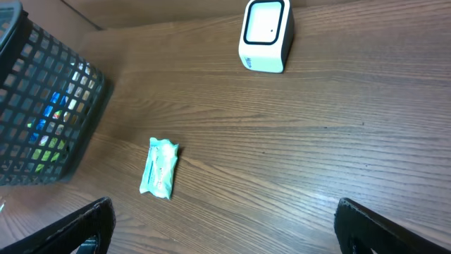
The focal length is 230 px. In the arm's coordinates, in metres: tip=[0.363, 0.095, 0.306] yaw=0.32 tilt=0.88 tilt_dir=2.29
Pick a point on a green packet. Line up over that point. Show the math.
Green packet: pixel (162, 156)
Going straight down, the gripper lands at: (307, 211)
Error right in the picture: about -0.279 m
Error up in the picture: about 0.108 m
Picture right, in the arm's axes = (cos(yaw), sin(yaw)) = (cos(0.32), sin(0.32)) = (0.949, 0.315)
Picture up, in the arm's axes = (-sin(yaw), cos(yaw)) = (-0.315, 0.949)
Move = error right * picture right + error up * picture up = -0.279 * (0.949, 0.315) + 0.108 * (-0.315, 0.949) = (-0.299, 0.015) m
New position = tip + move = (0.363, 0.095) + (-0.299, 0.015) = (0.064, 0.110) m
Length of the move = sqrt((-0.299)^2 + 0.015^2) = 0.299 m
Lined up before moving (within 0.02 m)? 0.299 >= 0.02, so no
